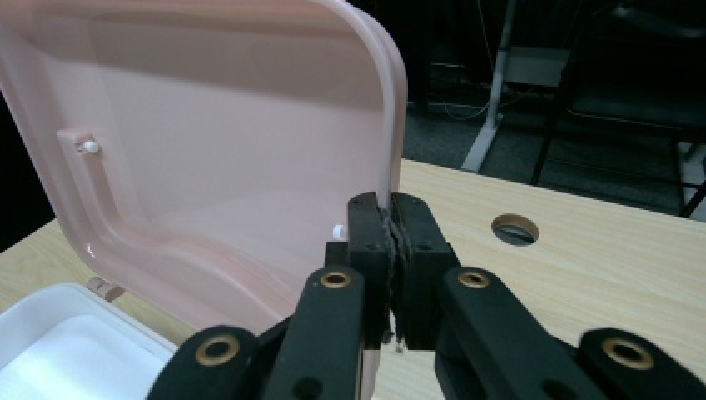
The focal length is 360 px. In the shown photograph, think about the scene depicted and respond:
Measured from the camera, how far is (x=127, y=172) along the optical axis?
0.214 meters

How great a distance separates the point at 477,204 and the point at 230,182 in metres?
0.326

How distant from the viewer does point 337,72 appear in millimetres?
125

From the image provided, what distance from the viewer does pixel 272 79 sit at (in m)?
0.149

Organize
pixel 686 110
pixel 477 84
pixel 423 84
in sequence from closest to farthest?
1. pixel 686 110
2. pixel 423 84
3. pixel 477 84

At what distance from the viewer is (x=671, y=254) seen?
1.160 ft

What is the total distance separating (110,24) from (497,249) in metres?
0.364

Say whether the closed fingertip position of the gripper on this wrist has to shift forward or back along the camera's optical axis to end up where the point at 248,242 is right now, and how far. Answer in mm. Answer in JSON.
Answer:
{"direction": "forward", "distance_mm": 75}

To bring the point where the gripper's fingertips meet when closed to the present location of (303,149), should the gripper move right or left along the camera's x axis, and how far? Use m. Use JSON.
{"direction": "left", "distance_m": 0.029}

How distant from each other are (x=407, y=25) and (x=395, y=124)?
1645 millimetres

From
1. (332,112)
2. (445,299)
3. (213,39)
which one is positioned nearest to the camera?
(445,299)

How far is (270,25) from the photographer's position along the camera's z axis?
132mm

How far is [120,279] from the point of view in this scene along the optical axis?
21.4 centimetres

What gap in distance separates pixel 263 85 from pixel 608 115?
3.636 feet

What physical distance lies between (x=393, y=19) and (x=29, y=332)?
1.692m

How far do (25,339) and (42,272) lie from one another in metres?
0.243

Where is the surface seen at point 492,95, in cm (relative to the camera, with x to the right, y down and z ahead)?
(60.8, -45.4, 155.9)

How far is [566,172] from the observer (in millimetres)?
1415

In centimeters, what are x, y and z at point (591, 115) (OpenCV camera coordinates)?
(66.0, -23.3, 98.4)

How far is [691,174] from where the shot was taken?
1.335 meters

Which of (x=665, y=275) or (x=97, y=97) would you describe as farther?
(x=665, y=275)

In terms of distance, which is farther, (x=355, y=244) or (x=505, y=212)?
(x=505, y=212)

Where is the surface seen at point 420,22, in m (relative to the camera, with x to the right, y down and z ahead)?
(0.281, -0.726, 1.466)

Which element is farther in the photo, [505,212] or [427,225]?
[505,212]

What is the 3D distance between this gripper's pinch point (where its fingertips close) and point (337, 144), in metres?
0.044

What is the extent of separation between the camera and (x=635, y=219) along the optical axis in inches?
15.40

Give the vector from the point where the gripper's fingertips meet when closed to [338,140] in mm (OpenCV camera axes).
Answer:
(-14, -31, 26)
